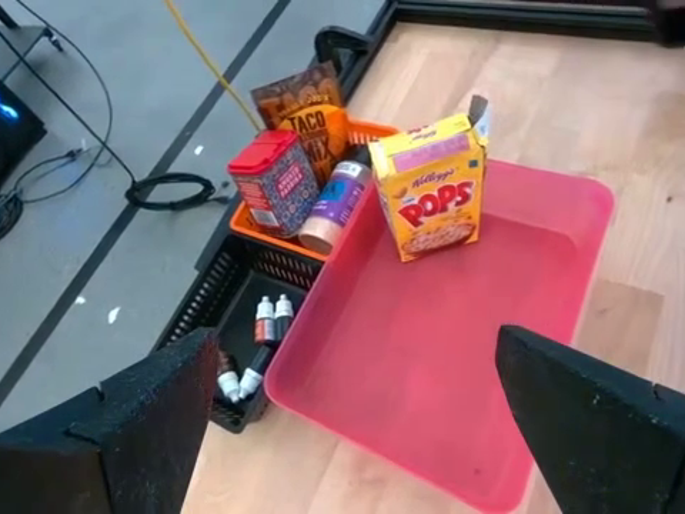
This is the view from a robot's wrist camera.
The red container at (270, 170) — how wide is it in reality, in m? It's about 0.071 m across.
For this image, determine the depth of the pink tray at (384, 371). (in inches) Approximately 15.3 in.
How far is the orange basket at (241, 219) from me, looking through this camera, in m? I'd estimate 0.440 m.
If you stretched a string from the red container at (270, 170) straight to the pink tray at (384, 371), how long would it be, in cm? Just about 19.8 cm.
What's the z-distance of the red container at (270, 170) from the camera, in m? It's roughly 0.403 m from the lens.
